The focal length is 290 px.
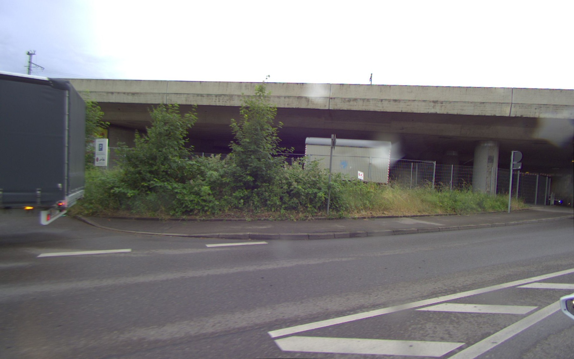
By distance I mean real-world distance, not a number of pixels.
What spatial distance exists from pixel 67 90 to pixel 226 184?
16.9 feet

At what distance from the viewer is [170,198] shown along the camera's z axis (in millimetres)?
9547

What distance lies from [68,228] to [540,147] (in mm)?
31950

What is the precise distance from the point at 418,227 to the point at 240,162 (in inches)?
254

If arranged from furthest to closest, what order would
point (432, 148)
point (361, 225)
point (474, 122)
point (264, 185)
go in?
1. point (432, 148)
2. point (474, 122)
3. point (264, 185)
4. point (361, 225)

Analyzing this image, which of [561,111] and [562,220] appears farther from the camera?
[561,111]

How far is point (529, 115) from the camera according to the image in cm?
1859

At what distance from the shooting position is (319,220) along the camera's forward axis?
950cm

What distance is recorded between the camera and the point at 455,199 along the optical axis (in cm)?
1405

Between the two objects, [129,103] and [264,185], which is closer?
[264,185]

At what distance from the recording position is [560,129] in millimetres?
20496

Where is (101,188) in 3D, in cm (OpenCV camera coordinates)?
(-654, 24, 1025)

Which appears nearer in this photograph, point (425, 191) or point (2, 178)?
point (2, 178)

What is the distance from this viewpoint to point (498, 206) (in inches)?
628

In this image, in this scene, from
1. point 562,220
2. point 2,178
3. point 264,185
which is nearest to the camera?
point 2,178

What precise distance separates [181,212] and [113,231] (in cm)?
223

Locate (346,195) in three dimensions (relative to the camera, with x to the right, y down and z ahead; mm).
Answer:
(2226, 533, 11495)

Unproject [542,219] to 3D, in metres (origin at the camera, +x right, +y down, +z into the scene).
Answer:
(11.20, 1.62, 13.02)

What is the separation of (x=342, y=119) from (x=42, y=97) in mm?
19612

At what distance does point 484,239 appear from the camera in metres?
8.06

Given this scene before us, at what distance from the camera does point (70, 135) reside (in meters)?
6.73

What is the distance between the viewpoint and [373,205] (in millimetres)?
11828

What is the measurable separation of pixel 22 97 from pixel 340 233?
24.8ft
